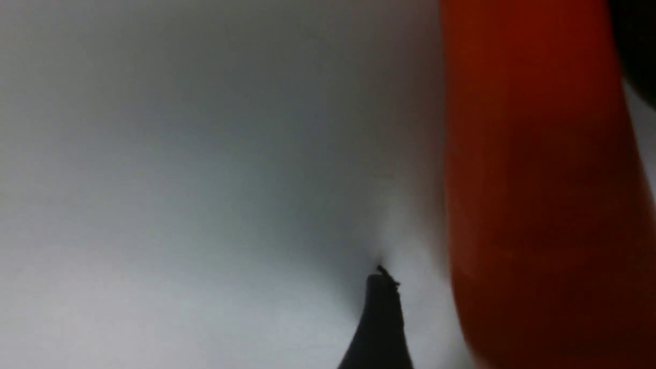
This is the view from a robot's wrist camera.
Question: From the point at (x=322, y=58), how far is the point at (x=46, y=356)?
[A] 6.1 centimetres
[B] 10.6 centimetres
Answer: B

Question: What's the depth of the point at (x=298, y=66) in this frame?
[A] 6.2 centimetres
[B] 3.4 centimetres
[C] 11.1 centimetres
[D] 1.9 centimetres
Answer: C

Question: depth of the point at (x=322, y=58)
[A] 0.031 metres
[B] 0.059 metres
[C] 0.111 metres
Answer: C

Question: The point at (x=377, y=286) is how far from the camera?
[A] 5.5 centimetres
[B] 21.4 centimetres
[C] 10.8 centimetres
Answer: C

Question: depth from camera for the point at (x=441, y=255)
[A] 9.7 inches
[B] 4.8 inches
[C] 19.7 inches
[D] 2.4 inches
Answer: B

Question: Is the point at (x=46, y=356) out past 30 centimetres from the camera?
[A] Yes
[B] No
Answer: B

